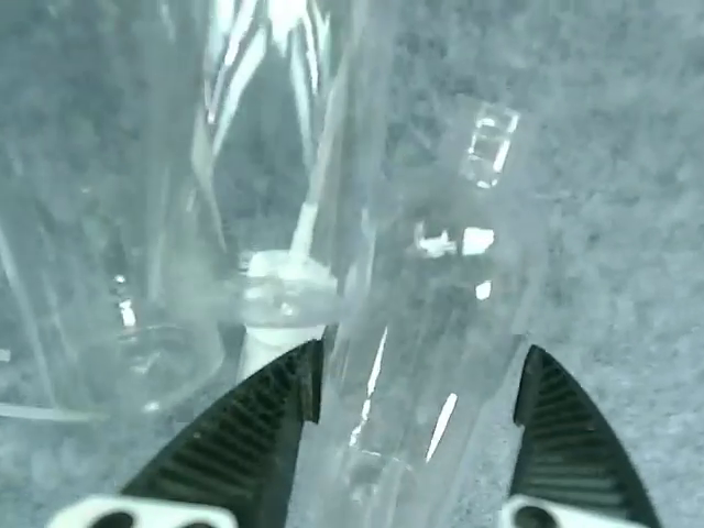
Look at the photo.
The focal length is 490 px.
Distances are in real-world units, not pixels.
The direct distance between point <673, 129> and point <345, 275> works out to 8.5cm.
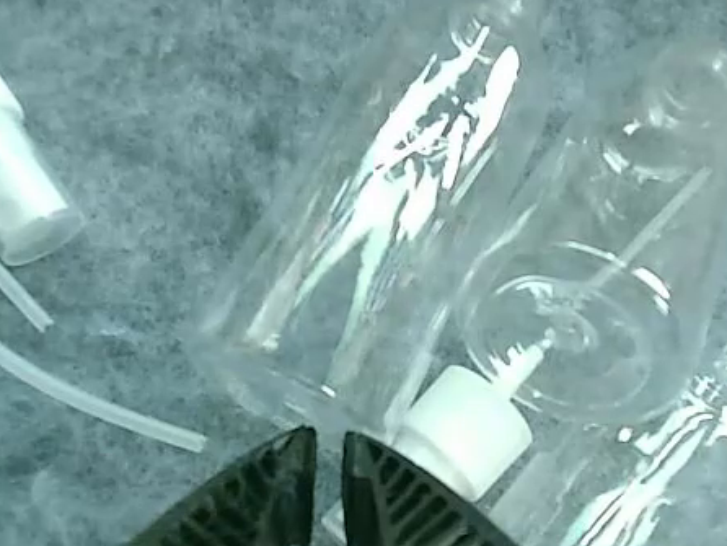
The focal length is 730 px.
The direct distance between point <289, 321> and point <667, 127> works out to 11.4cm.
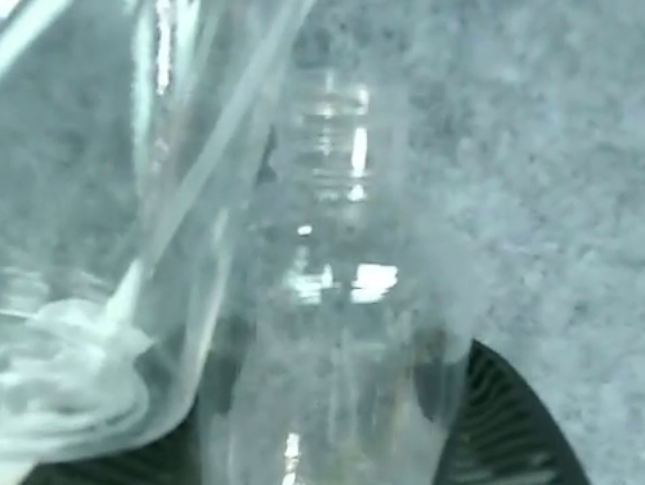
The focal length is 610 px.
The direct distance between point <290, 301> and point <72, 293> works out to 4.4cm.
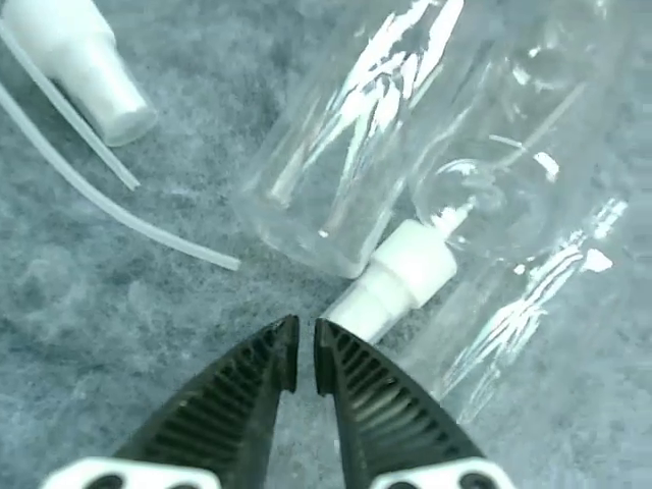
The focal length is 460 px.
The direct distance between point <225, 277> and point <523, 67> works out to 12.8cm.
